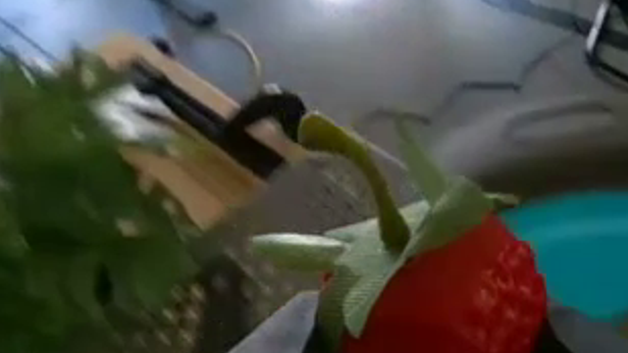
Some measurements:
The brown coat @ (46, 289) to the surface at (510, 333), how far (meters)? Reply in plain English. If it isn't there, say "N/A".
N/A
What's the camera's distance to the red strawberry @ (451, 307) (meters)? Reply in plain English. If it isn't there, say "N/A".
0.082 metres from the camera.
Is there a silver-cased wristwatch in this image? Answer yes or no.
no
